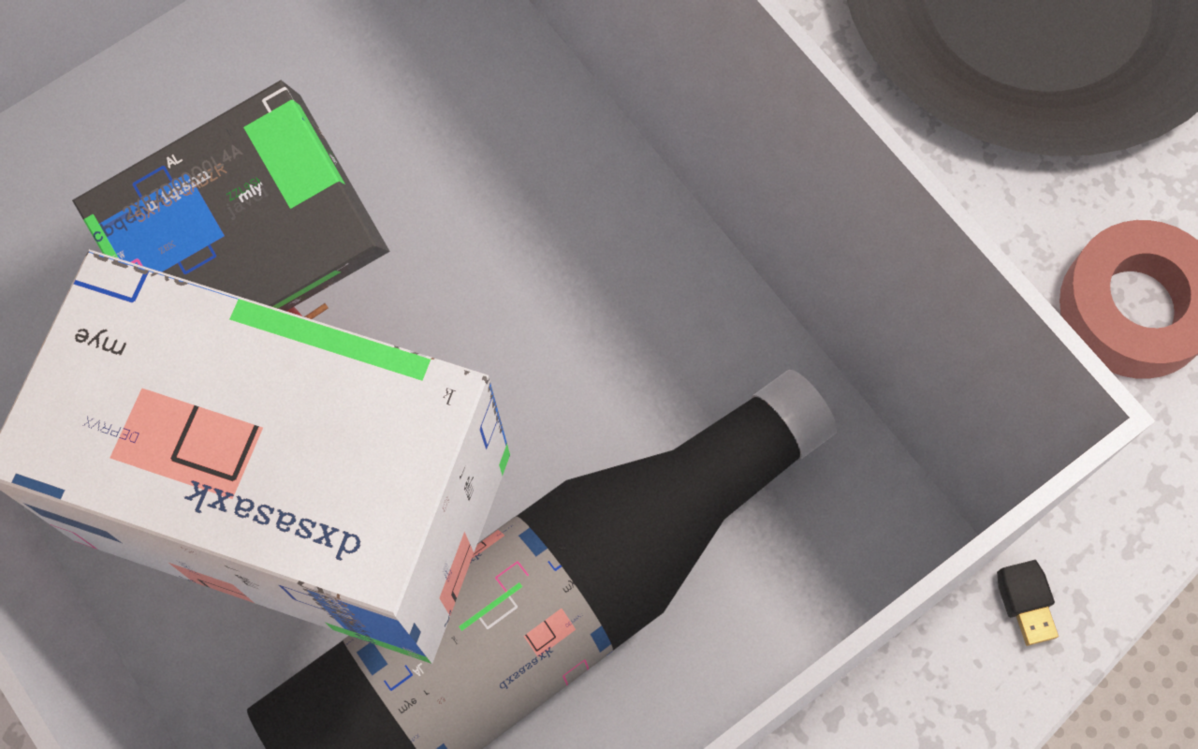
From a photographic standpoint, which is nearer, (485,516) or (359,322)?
(485,516)

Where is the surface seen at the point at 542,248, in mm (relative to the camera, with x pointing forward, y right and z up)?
(640, -23, 52)

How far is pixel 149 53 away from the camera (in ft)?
2.193

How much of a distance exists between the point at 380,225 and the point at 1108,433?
31.3 centimetres

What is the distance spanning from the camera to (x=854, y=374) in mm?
612

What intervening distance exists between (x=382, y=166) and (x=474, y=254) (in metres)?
0.056

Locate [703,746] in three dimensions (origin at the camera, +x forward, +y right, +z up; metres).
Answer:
(0.576, 0.039, -0.138)

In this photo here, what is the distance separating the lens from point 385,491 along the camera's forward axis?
0.415m

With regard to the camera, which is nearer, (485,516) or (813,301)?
(485,516)

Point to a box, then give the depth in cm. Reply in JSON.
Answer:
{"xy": [241, 206], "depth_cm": 51.2}

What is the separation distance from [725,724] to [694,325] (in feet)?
0.520

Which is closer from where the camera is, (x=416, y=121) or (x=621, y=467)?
(x=621, y=467)

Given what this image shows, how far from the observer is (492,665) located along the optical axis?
0.528m

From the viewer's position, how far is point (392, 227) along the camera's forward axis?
2.110 ft

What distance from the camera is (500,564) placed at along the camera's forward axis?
0.540 m

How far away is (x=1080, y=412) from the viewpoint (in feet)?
1.534

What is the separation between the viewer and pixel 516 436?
0.614 m

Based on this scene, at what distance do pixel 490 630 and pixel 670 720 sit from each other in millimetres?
90

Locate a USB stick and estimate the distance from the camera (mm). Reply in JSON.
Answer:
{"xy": [1029, 600], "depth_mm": 588}
